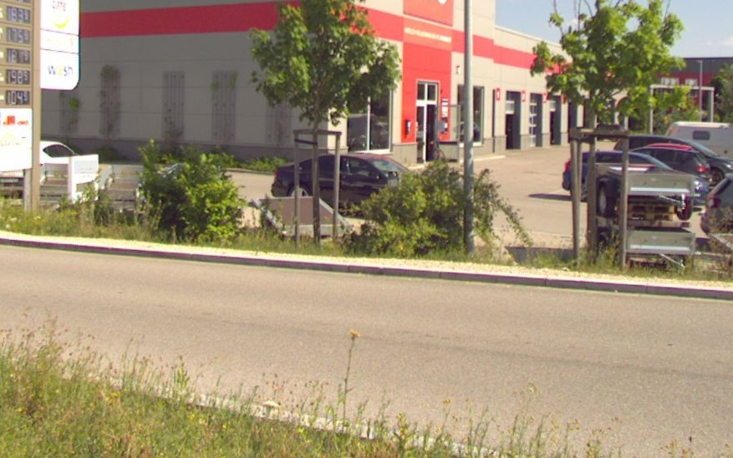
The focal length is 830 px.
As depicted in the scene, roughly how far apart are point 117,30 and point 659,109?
2619cm

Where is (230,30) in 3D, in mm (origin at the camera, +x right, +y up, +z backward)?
(-5012, 7071, -29877)

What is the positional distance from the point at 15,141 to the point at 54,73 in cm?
178

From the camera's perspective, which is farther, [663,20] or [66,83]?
[66,83]

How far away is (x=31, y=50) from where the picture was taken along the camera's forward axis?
49.7ft

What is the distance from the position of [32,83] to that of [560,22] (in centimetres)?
985

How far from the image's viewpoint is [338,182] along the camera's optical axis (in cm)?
1335

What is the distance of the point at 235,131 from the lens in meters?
30.2

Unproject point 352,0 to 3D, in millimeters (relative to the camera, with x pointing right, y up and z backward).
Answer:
(-215, 3497, -12870)

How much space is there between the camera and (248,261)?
9.77 meters

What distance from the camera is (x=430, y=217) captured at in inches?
472

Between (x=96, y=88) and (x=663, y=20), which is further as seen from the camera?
(x=96, y=88)

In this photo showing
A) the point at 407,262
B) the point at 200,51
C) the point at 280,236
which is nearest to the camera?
the point at 407,262

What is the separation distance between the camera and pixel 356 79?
1283 cm

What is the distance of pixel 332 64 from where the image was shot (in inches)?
507

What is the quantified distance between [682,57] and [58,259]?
8.21 meters

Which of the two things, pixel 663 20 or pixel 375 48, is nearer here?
pixel 663 20

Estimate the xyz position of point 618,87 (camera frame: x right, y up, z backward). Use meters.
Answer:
(3.36, 1.84, -11.25)

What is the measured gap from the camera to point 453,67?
38.7 m

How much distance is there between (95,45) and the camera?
32.9 meters

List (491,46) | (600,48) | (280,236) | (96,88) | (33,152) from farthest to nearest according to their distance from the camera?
(491,46)
(96,88)
(33,152)
(280,236)
(600,48)

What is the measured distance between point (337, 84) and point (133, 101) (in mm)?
21593

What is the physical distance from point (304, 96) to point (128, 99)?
2088cm
